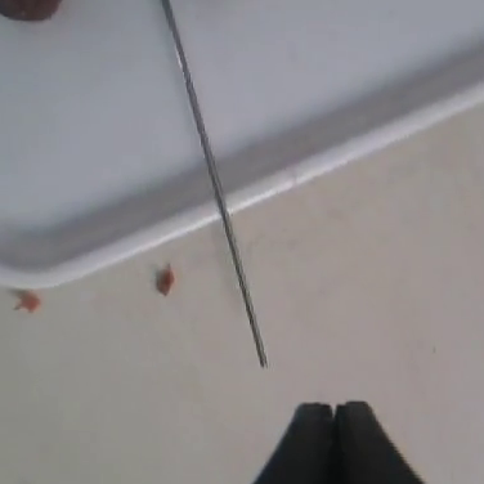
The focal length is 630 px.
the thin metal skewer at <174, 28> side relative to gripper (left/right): left
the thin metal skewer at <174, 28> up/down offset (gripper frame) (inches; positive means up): 3.0
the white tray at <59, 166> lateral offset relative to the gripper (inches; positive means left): 3.7
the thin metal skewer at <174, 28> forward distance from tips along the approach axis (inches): 5.4
